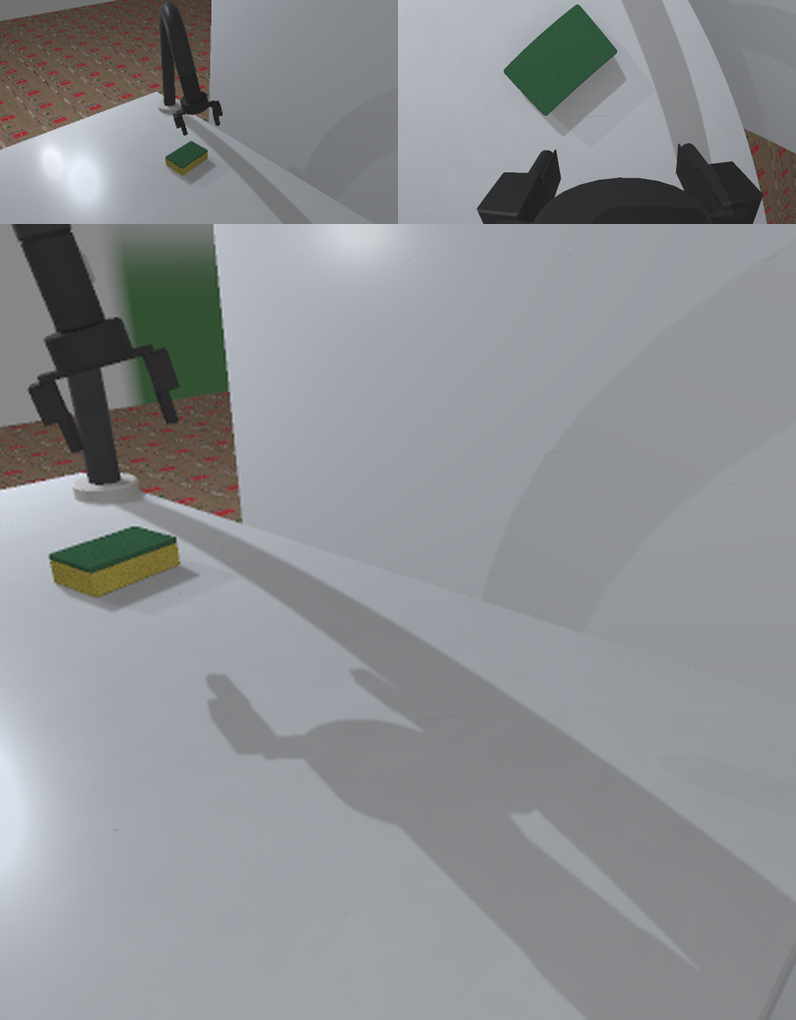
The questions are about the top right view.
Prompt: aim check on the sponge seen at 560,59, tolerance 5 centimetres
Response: No.

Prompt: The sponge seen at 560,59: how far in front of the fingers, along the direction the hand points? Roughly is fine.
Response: 12 centimetres.

